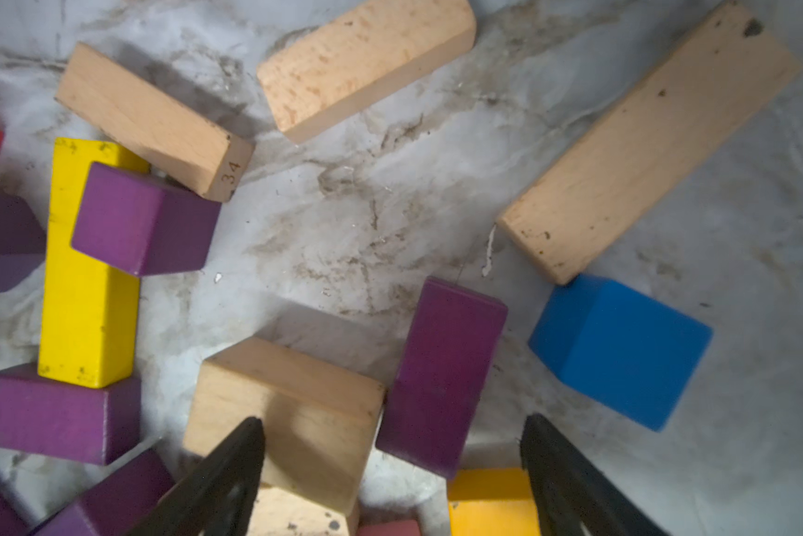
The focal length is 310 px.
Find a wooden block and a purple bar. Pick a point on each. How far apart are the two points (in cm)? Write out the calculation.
Wooden block: pixel (288, 412), depth ≈ 9.7 cm
Purple bar: pixel (443, 374), depth ≈ 10.5 cm
Offset in the image plane ≈ 5.0 cm
Depth offset = 10.5 − 9.7 = 0.8 cm
Distance = √(offset in the image plane² + depth offset²) = √(5.0² + 0.8²) = 5.1 cm
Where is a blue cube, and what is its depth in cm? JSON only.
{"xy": [621, 349], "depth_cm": 8.3}
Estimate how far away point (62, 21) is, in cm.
13.8
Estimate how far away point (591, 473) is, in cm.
7.0
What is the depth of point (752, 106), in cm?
9.0
